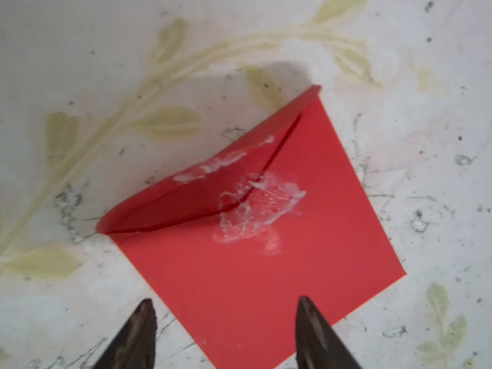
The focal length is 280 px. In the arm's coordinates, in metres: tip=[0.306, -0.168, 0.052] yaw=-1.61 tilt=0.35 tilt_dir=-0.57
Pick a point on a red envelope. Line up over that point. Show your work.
Red envelope: at (255, 243)
Where the gripper would land: (211, 257)
Error right in the image ≈ 0.022 m
Error up in the image ≈ 0.005 m
Image right, in the arm's axes = (cos(yaw), sin(yaw)) = (cos(-1.61), sin(-1.61)) = (-0.039, -0.999)
Image up, in the arm's axes = (-sin(yaw), cos(yaw)) = (0.999, -0.039)
Move = error right × image right + error up × image up = 0.022 × (-0.039, -0.999) + 0.005 × (0.999, -0.039) = (0.004, -0.022) m
Goal = tip + move = (0.306, -0.168) + (0.004, -0.022) = (0.310, -0.190) m
Distance to move = √(0.004² + (-0.022)²) = 0.022 m
Lined up before moving (within 0.02 m)? 0.022 ≥ 0.02, so no
